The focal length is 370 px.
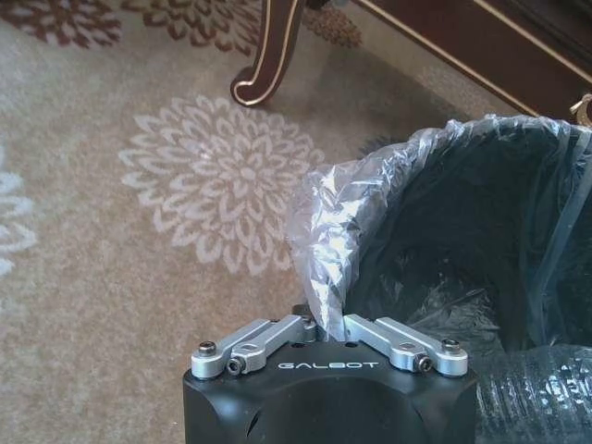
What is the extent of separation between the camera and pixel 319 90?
1.01 meters

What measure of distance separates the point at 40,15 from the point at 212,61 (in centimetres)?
34.1

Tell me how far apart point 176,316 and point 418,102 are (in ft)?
3.57

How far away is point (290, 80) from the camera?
97.0cm

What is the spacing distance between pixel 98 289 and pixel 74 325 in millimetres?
53

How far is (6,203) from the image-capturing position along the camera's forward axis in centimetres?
49.8

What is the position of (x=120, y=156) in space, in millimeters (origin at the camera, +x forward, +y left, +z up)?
(618, 303, 120)

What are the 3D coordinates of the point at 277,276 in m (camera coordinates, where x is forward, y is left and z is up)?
(0.624, 0.037, -0.083)

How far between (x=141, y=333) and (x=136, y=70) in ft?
1.79

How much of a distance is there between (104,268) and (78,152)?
215mm

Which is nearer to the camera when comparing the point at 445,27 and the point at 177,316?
the point at 177,316

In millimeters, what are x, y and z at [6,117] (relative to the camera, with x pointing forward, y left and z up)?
(566, 459, 173)

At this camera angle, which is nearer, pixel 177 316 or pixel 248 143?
pixel 177 316

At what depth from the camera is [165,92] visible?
746 millimetres

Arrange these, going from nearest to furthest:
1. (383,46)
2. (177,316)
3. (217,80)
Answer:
(177,316), (217,80), (383,46)

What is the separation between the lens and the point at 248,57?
3.099 ft

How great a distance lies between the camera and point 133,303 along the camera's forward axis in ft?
1.64

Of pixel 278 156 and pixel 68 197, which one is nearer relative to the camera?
pixel 68 197

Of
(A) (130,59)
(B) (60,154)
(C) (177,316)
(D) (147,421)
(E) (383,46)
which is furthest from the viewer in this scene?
(E) (383,46)

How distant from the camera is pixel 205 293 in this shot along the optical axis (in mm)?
554

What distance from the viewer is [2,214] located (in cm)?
48.8

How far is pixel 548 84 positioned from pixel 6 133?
35.65 inches

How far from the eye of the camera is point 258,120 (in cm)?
82.5
